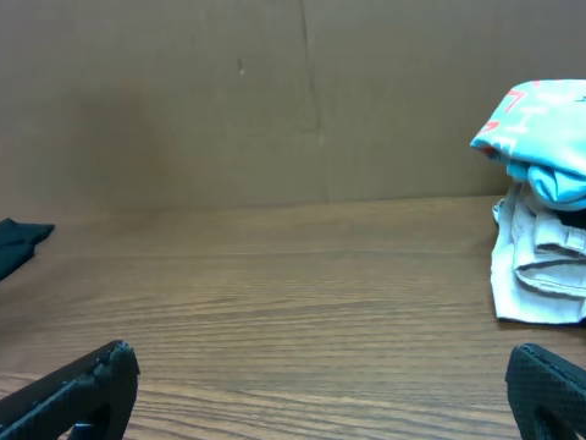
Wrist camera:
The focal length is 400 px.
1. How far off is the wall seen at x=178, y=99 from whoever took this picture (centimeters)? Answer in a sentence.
Its depth is about 61.3 centimeters.
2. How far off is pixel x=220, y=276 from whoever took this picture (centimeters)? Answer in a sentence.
Its depth is about 49.3 centimeters.
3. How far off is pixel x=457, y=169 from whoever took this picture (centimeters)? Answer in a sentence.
Its depth is about 57.1 centimeters.
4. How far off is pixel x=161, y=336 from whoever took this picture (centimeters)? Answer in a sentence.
Its depth is about 40.9 centimeters.
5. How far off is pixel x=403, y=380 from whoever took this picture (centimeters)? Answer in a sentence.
Its depth is about 30.6 centimeters.
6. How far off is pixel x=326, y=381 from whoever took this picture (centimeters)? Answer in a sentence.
Its depth is about 32.0 centimeters.
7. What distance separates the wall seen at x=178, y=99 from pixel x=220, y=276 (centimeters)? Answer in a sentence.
It comes to 29.2 centimeters.
